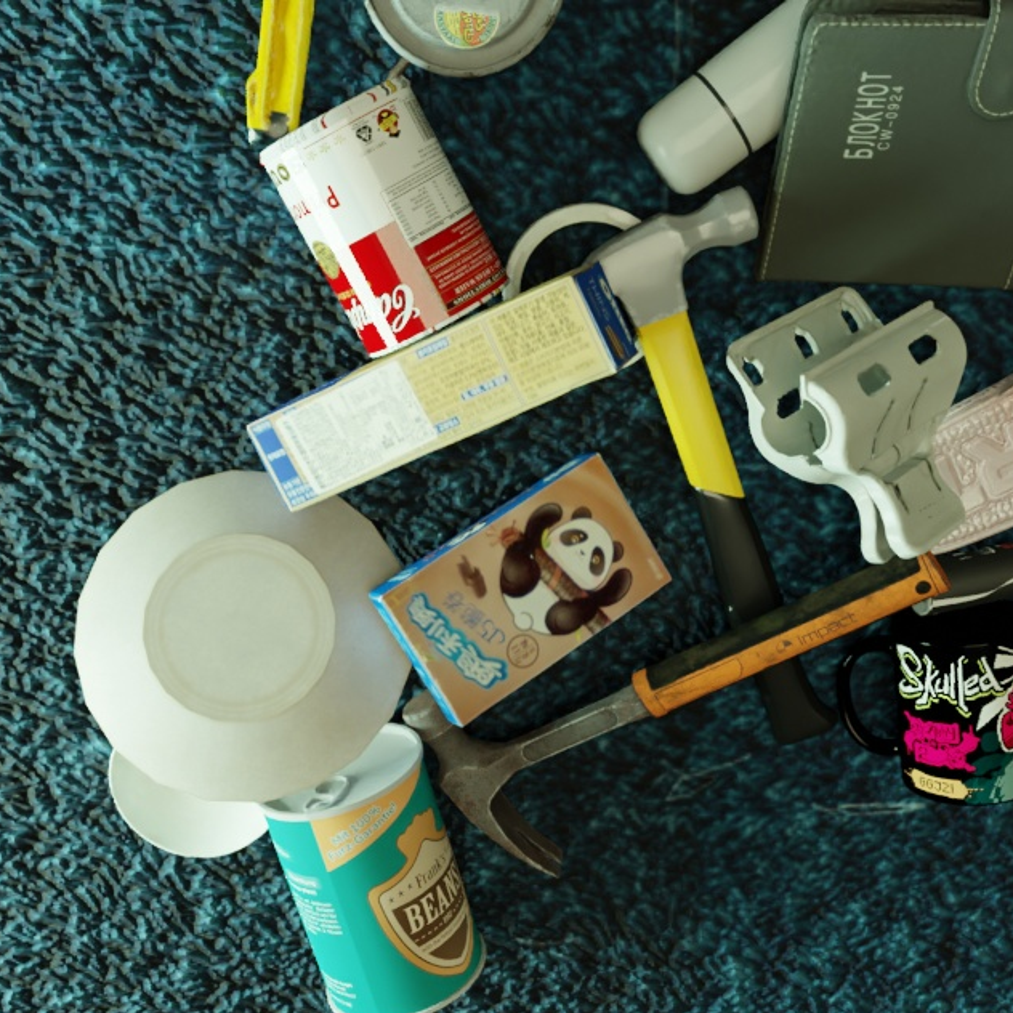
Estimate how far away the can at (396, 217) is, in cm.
76.5
